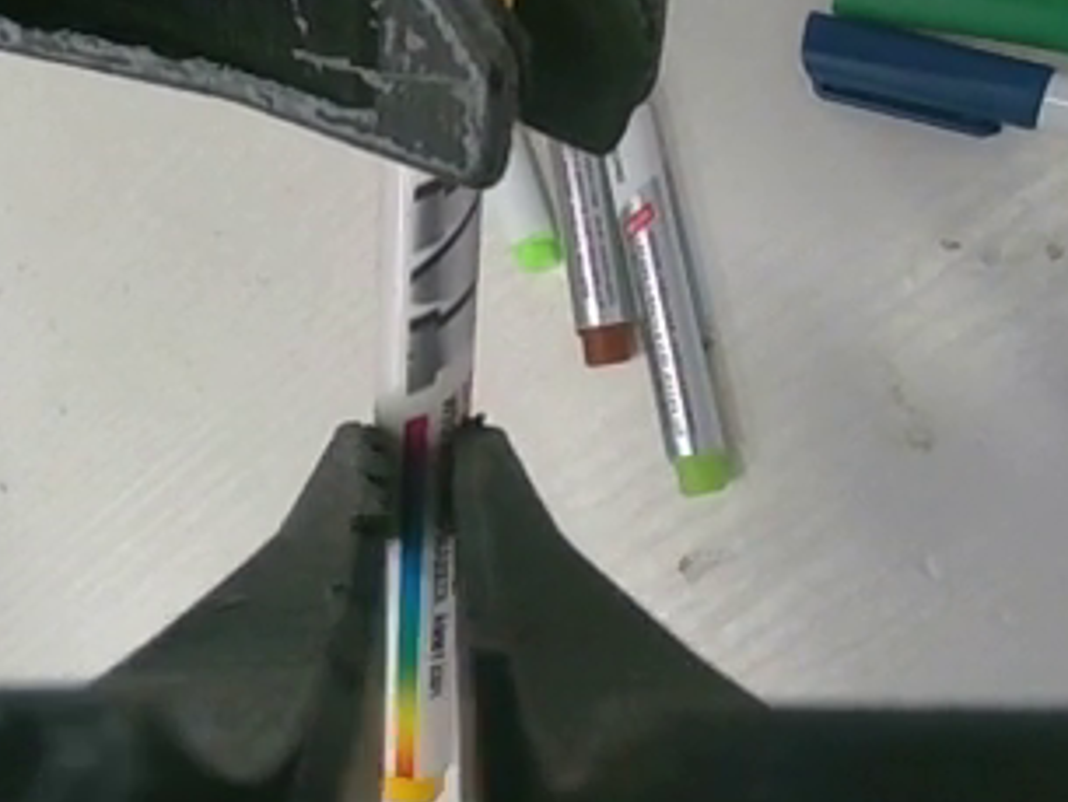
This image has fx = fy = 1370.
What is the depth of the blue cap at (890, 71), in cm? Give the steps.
Real size ≈ 4.0 cm
Opposite edges: (804, 51), (1039, 107)
Apparent size = √((1039 − 804)² + (107 − 51)²) = 242 px
Distance from the camera = focal length × real size / apparent size = 1370 × 4.0 / 242 = 22.6 cm
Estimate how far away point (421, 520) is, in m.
0.11
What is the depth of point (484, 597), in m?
0.10
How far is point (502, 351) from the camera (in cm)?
27.9
